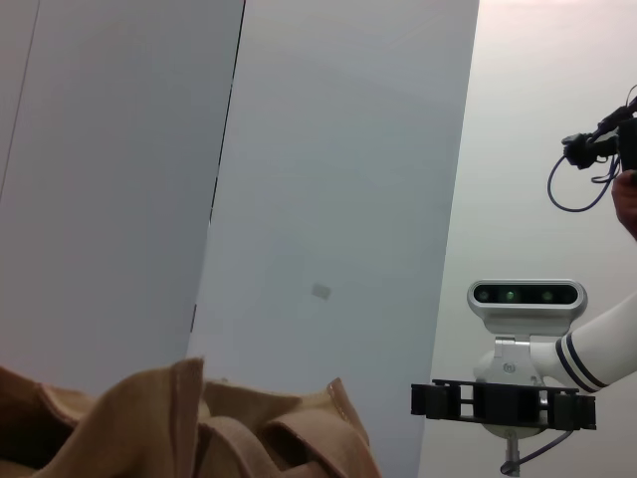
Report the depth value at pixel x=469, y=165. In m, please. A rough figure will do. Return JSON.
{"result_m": 1.07}
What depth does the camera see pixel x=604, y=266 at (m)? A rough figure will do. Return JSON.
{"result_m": 0.94}
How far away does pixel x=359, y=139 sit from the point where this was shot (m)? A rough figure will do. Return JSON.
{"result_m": 1.03}
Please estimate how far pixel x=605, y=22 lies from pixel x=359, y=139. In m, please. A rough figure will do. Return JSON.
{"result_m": 0.44}
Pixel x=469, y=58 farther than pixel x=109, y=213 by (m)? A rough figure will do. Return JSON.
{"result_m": 0.31}
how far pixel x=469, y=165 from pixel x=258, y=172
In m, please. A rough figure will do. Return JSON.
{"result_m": 0.37}
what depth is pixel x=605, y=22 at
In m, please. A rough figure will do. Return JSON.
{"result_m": 1.00}
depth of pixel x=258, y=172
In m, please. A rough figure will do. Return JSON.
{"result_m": 0.99}
